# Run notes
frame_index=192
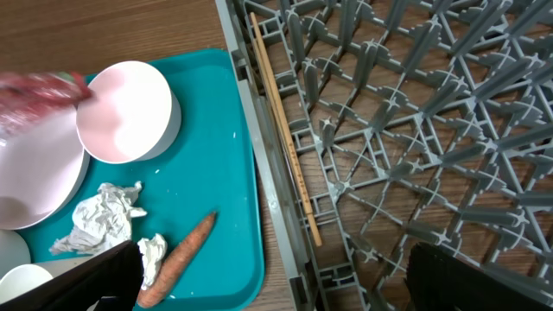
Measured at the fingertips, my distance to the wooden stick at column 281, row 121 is 21 cm.
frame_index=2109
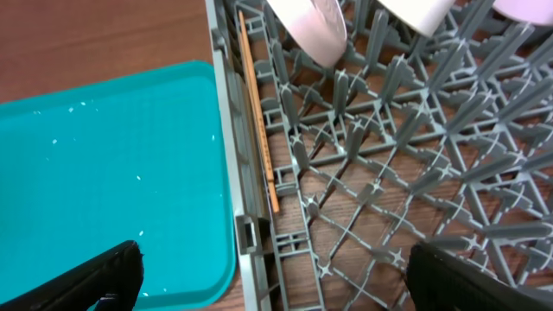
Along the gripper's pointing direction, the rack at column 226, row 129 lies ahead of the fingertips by 16 cm.
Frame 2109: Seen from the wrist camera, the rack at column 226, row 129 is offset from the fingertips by 4 cm to the left.
